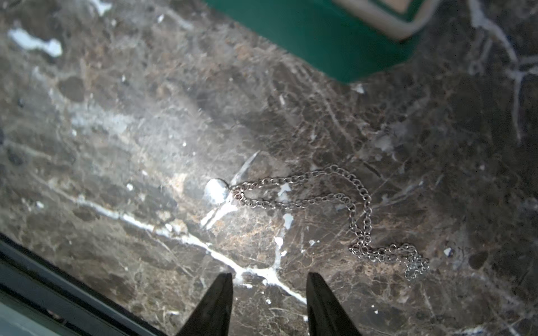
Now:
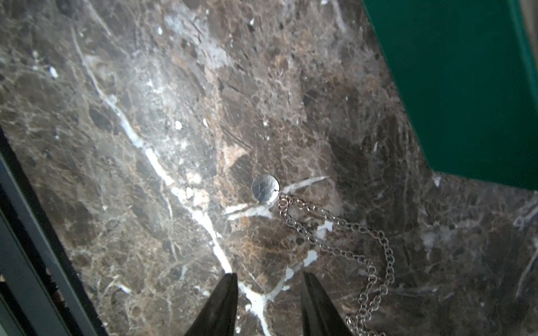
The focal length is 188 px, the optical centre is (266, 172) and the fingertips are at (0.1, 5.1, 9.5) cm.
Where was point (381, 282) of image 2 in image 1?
[362, 205]
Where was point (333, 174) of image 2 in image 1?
[261, 146]
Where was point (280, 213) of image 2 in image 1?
[241, 202]
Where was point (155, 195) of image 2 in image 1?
[149, 242]
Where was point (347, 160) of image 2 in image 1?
[265, 127]
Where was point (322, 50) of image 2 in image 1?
[186, 57]
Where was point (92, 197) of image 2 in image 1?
[114, 267]
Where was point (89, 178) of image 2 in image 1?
[105, 256]
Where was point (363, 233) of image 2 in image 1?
[318, 176]
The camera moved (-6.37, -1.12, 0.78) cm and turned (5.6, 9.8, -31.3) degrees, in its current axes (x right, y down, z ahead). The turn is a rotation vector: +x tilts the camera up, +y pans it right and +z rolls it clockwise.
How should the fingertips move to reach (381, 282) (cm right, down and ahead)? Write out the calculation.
In image 1: (362, 205)
Lens distortion: small
Corrected for the turn = (362, 205) rotated by (-5.6, -9.8, 31.3) degrees = (294, 257)
Shift in x = 294 - 381 = -87 px
Pixels from centre = 294 - 266 = 28 px
Depth = (focal length * move right - pixels from centre * move ahead) / shift = (188 * (-6.37) - 28 * 0.78) / (-87) = (-1197.56 - 21.84) / (-87) = -1219.4 / (-87) = 14.0 cm
Right of the camera ≈ 8.6 cm
Down from the camera ≈ 7.6 cm
Offset = (right, down, depth) - fingertips = (8.6, 7.6, 14.0) - (0.1, 5.1, 9.5) = (8.5, 2.5, 4.5) cm
If I closed now, would that point be between the fingertips? no
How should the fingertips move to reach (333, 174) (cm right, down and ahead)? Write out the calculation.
In image 1: (261, 146)
Lens distortion: small
Corrected for the turn = (261, 146) rotated by (-5.6, -9.8, 31.3) degrees = (240, 156)
Shift in x = 240 - 333 = -93 px
Pixels from centre = 240 - 266 = -26 px
Depth = (focal length * move right - pixels from centre * move ahead) / shift = (188 * (-6.37) - (-26) * 0.78) / (-93) = (-1197.56 - (-20.28)) / (-93) = -1177.28 / (-93) = 12.7 cm
Right of the camera = (x - centre x) * depth / focal length = (333 - 266) * 12.7 / 188 = 4.5 cm
Down from the camera = (y - centre y) * depth / focal length = (174 - 172) * 12.7 / 188 = 0.1 cm
Offset = (right, down, depth) - fingertips = (4.5, 0.1, 12.7) - (0.1, 5.1, 9.5) = (4.4, -5.0, 3.2) cm
If I closed now, would that point be between the fingertips? no
